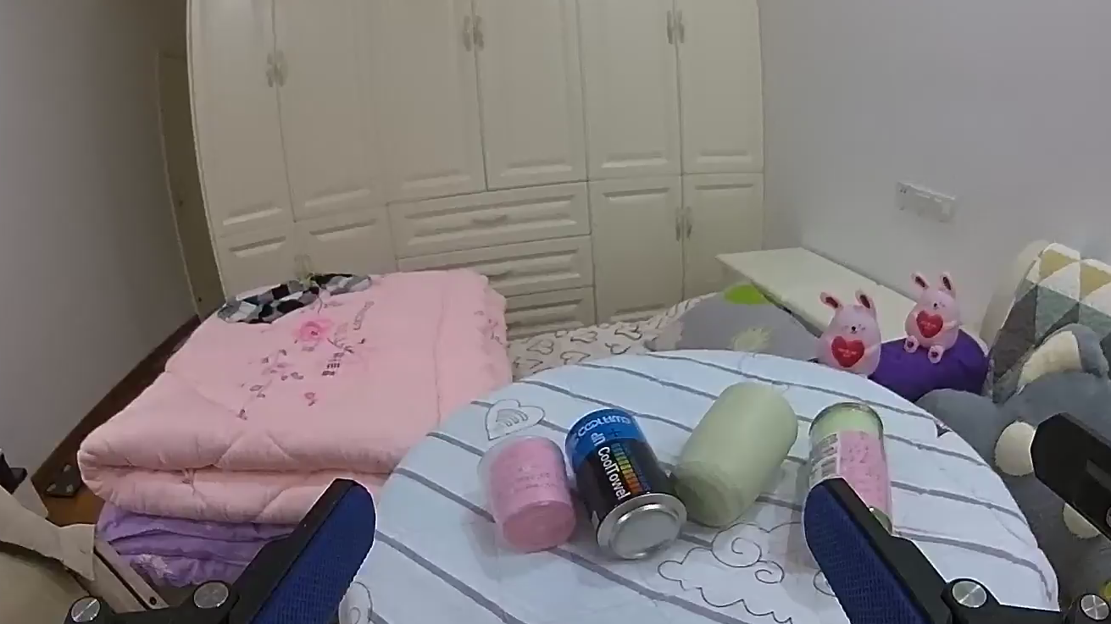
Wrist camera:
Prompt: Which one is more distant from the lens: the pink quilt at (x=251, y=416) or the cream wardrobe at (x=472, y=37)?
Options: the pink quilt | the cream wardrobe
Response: the cream wardrobe

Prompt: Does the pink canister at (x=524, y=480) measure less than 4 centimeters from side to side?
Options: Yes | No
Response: No

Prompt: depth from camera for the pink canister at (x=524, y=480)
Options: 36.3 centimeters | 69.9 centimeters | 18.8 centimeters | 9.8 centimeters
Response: 36.3 centimeters

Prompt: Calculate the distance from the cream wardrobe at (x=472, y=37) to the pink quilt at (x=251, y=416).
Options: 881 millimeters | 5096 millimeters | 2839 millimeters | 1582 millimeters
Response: 1582 millimeters

